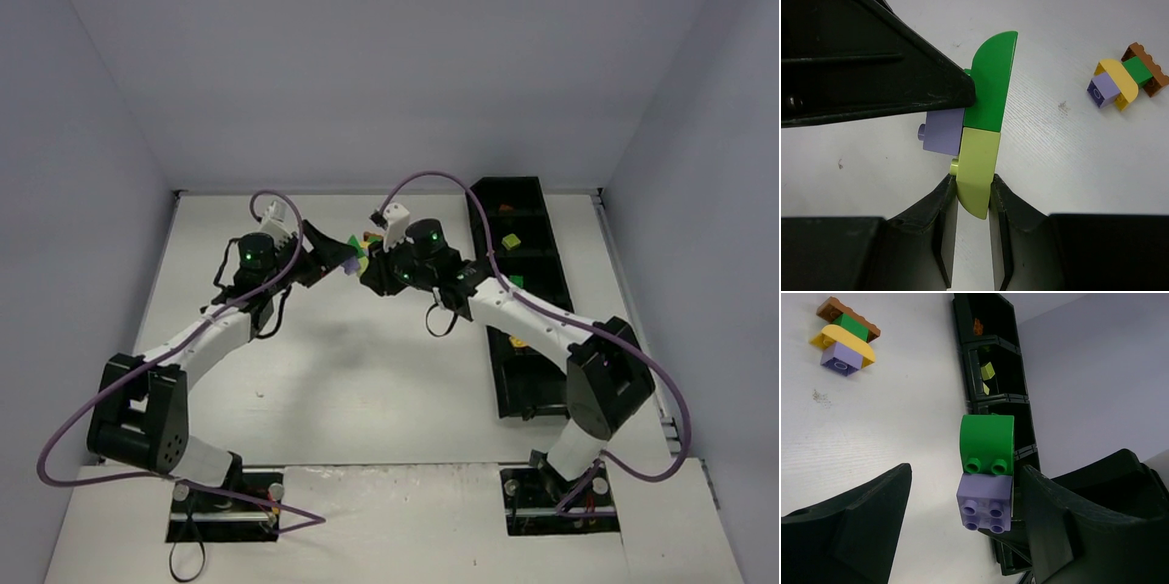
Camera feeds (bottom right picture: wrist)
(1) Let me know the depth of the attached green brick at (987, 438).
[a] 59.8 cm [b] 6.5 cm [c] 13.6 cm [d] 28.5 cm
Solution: c
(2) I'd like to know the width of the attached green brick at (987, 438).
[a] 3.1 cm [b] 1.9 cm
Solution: a
